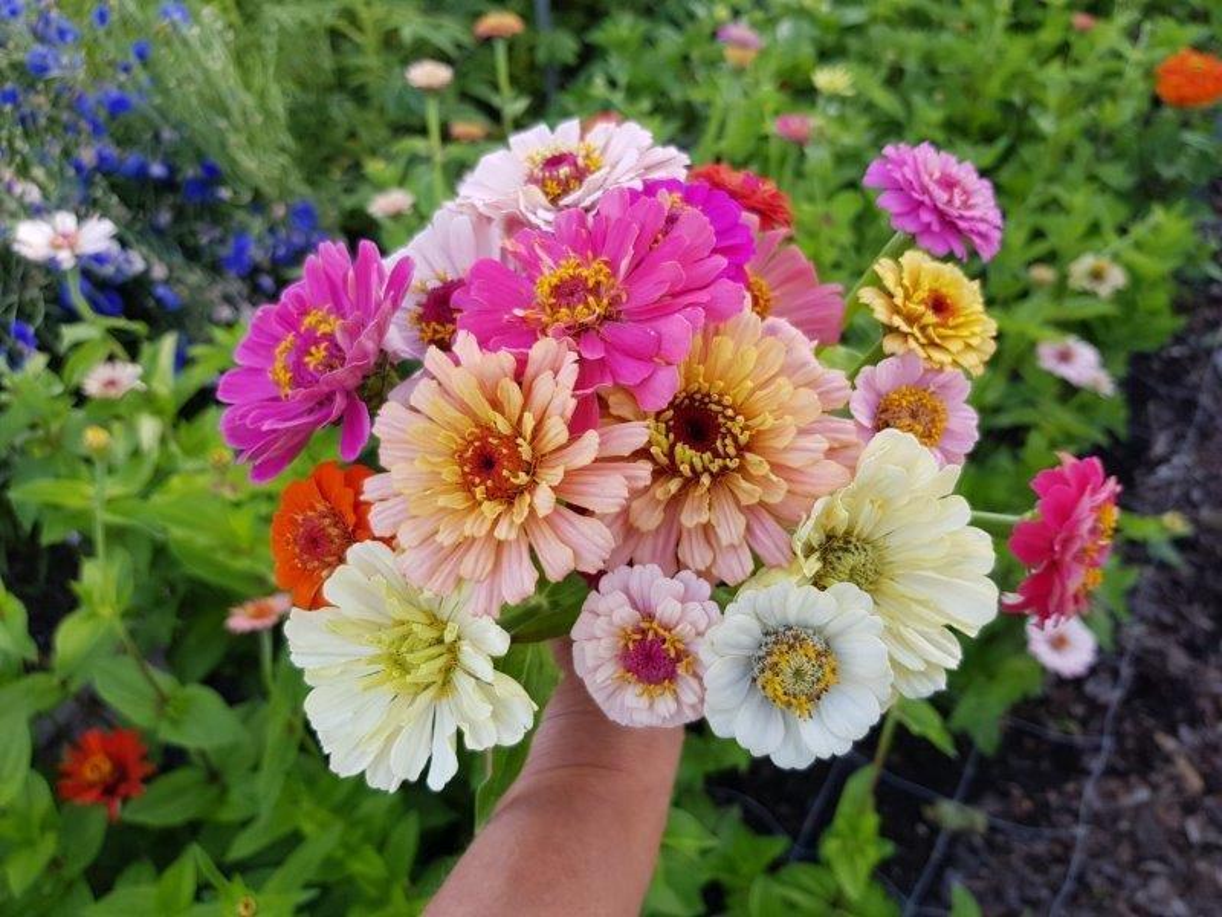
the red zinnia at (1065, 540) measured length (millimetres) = 60
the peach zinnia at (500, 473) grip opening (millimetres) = 80
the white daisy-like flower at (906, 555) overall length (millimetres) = 83
